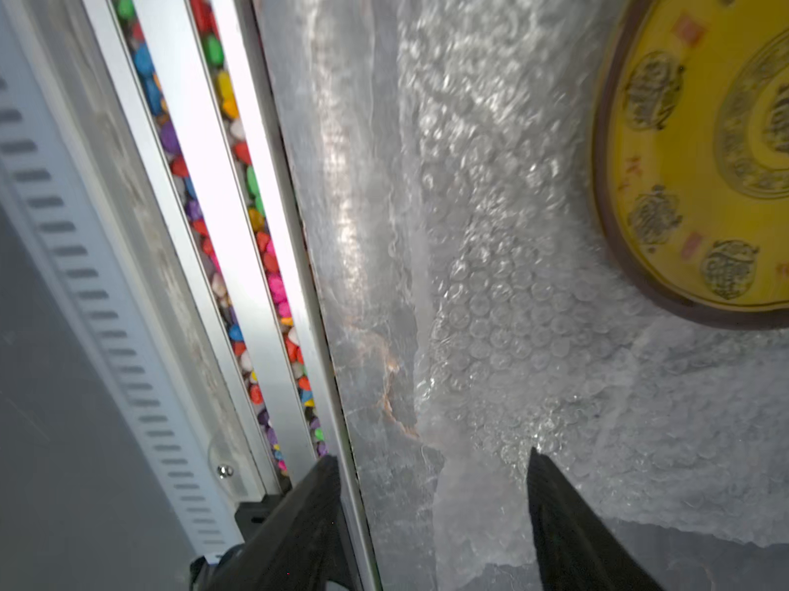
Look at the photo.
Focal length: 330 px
(1) Figure out whether the bubble wrap near <725, 434> lies left or right of the hand.
Solution: right
(2) Is the yellow plate near <748, 138> within a radius of 21 centimetres around the gripper fingertips?
Solution: yes
(3) From the camera, how far is the bubble wrap near <725, 434>? Give it in cm.
Solution: 17.9 centimetres
